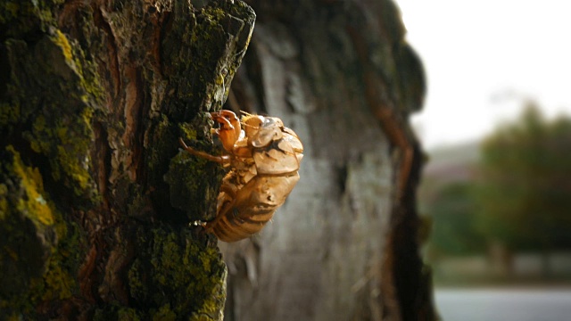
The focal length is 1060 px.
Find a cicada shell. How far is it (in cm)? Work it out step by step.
Location: (252, 172)
Edge pixels: (237, 240), (264, 117)
Size in the image = sqrt((264 - 237)^2 + (240 - 117)^2) = 126 px
True size: about 2.6 cm
Distance = focal length * true size / size in the image = 1060 * 2.6 / 126 = 21.9 cm
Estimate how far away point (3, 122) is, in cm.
19.3
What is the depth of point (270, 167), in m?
0.219
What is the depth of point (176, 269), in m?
0.207
